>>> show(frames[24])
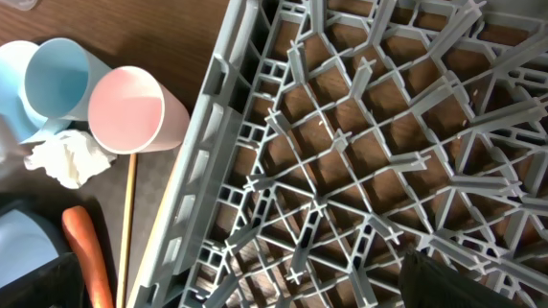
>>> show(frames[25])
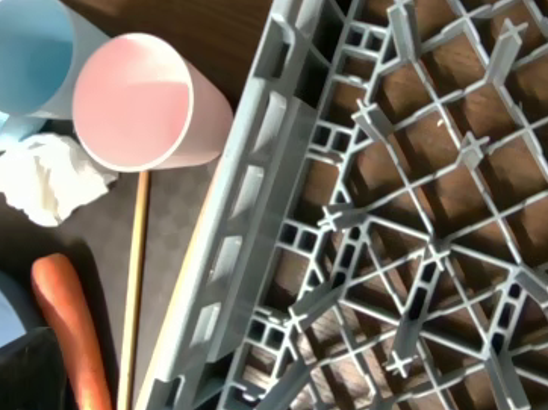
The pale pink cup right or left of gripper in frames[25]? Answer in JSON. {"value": "left"}
